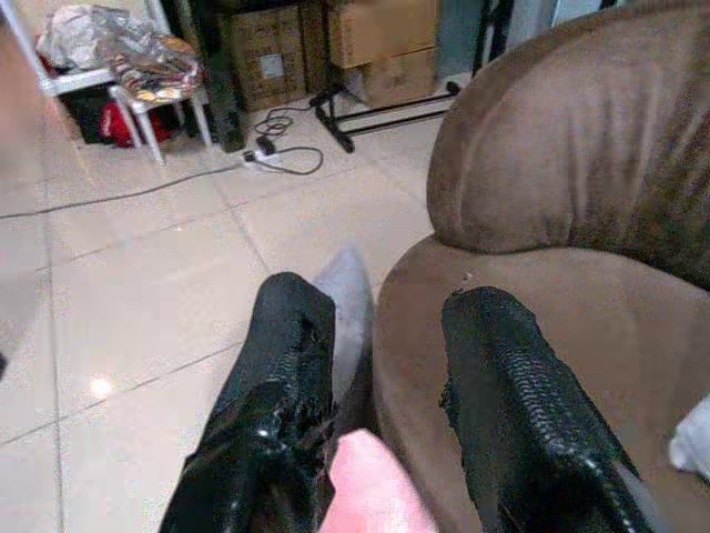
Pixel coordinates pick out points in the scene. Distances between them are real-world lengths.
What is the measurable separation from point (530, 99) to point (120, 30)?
4.742ft

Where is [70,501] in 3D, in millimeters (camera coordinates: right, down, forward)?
(-541, 449, 849)

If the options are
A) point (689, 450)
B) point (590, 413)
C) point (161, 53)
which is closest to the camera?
point (590, 413)

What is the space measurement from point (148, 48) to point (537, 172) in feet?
4.40

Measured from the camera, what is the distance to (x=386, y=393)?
58.5 cm

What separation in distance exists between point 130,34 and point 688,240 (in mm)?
1618

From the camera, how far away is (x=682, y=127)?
62.1 centimetres

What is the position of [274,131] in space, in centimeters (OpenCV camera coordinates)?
(-33.8, -54.0, 184.6)

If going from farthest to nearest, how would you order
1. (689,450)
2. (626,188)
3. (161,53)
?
(161,53) → (626,188) → (689,450)

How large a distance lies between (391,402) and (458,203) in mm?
309

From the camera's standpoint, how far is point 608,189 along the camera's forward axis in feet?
2.23

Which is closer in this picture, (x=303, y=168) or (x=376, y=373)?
(x=376, y=373)

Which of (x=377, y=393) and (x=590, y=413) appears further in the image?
(x=377, y=393)

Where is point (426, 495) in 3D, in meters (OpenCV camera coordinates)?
(0.079, 0.265, 0.512)

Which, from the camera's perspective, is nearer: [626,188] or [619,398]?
[619,398]

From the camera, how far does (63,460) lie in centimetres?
90.5

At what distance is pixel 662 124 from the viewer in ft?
2.07

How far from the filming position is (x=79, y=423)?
3.141 feet

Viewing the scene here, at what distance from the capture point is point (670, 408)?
504 mm

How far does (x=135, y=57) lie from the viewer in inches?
57.11

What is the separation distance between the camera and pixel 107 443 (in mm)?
922

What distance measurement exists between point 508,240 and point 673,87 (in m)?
0.30

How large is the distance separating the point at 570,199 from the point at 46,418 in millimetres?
1129
